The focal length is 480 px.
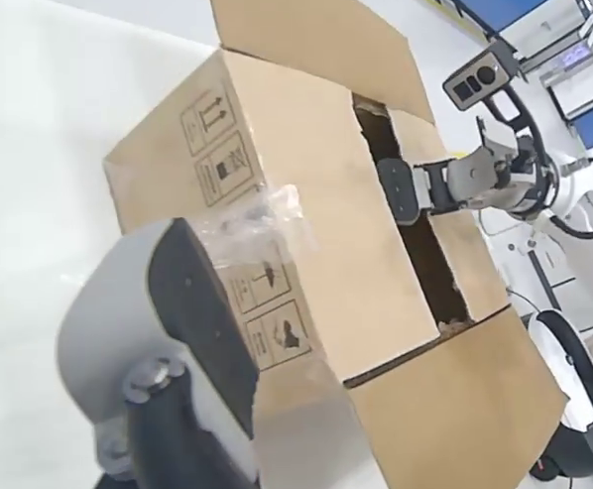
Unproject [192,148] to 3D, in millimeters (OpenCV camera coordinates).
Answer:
(-69, -66, 350)

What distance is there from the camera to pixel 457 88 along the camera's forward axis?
16.41 inches

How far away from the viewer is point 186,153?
1.164 ft

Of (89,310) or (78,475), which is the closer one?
(89,310)

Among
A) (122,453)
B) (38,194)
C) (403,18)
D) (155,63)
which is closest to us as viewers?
(122,453)

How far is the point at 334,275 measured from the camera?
12.36 inches

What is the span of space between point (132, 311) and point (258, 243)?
219mm

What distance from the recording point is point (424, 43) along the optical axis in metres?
3.19

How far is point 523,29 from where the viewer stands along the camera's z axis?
4.51m

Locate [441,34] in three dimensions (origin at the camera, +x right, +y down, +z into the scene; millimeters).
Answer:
(1105, -1669, 3543)

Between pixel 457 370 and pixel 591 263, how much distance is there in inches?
7.95

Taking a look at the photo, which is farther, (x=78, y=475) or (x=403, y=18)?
(x=403, y=18)

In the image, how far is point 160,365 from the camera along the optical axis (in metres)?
0.09

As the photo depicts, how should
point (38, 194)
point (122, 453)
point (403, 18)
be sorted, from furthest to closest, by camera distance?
point (403, 18) > point (38, 194) > point (122, 453)

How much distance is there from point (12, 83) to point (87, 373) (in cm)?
38.6

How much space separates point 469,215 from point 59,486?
414 millimetres

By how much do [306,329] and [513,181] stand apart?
0.683 feet

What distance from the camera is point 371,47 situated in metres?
0.47

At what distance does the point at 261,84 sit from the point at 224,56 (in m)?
0.03

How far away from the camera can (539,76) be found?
5535mm

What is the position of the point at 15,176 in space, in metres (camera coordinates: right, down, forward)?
(-0.192, -0.048, 0.382)

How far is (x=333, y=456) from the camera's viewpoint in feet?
1.52
